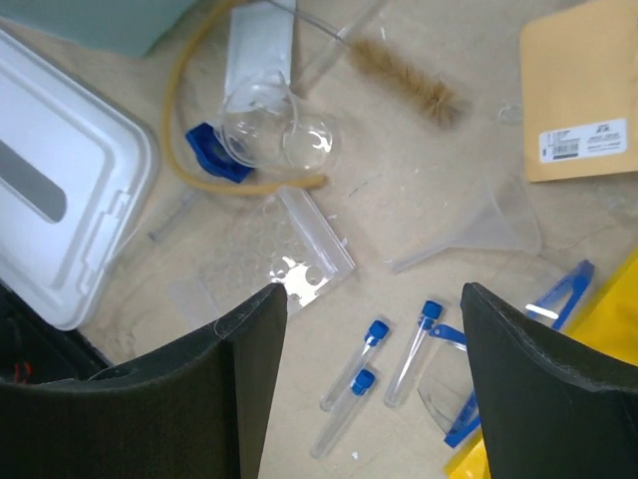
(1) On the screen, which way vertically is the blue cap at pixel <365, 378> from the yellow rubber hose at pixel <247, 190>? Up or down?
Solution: Down.
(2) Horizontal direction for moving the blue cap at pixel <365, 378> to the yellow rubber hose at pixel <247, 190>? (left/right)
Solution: Left.
